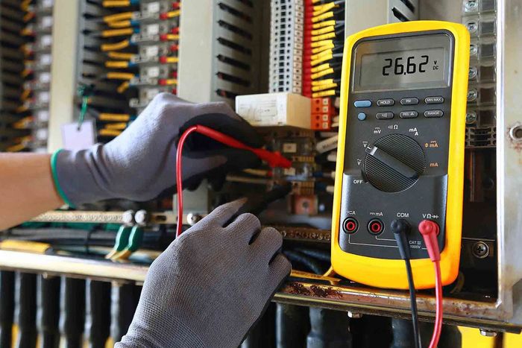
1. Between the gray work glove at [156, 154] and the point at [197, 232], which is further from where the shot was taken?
gray work glove at [156, 154]
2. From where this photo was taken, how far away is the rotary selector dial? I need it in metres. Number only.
0.515
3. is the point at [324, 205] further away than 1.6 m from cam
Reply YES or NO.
NO
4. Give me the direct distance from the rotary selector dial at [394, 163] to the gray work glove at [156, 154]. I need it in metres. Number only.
0.225
